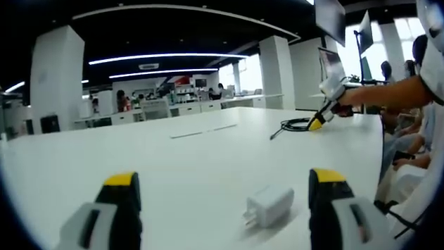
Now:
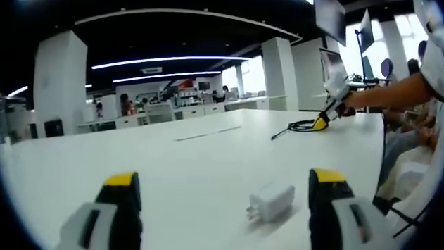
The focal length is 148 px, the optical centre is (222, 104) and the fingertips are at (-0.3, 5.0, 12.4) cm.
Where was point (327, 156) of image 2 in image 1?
[325, 157]
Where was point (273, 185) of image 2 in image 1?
[271, 188]
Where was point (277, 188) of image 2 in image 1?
[275, 192]
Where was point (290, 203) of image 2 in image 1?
[289, 207]
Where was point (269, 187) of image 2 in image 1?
[267, 191]
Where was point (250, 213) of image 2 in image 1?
[247, 218]
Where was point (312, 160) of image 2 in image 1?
[310, 160]
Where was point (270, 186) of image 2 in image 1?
[267, 189]
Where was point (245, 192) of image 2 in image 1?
[243, 194]
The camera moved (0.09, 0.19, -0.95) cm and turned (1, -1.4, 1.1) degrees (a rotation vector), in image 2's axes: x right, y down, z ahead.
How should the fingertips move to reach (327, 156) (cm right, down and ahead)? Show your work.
In image 1: (325, 157)
Lens distortion: too large to triangulate
Depth by eye ≈ 24.0 cm
Right of the camera ≈ 22.2 cm
Down from the camera ≈ 11.0 cm
From the fingertips = (right, down, depth) − fingertips = (22.2, 11.0, 24.0) − (-0.3, 5.0, 12.4) = (22.5, 6.0, 11.6) cm
Between the fingers? no
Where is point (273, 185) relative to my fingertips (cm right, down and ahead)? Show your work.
In image 1: (271, 188)
Lens distortion: too large to triangulate
Depth by eye ≈ 14.7 cm
Right of the camera ≈ 6.0 cm
Down from the camera ≈ 9.4 cm
From the fingertips = (right, down, depth) − fingertips = (6.0, 9.4, 14.7) − (-0.3, 5.0, 12.4) = (6.3, 4.4, 2.3) cm
Between the fingers? no
